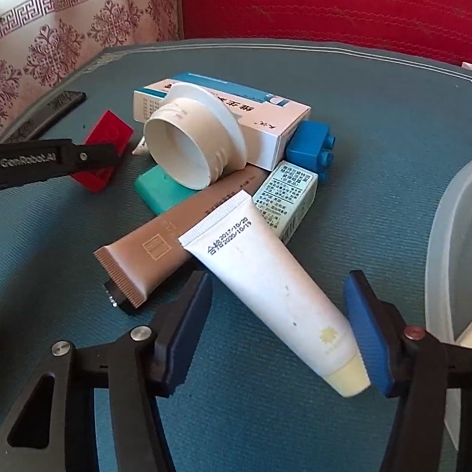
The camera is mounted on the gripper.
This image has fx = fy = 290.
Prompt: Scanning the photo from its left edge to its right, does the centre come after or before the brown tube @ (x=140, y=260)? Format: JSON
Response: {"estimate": "after"}

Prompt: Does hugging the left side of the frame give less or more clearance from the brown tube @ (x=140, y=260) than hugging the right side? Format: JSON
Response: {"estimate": "less"}

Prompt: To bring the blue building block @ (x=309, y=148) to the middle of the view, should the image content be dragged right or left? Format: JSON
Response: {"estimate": "left"}

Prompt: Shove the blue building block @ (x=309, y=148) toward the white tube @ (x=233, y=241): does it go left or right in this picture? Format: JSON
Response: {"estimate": "left"}

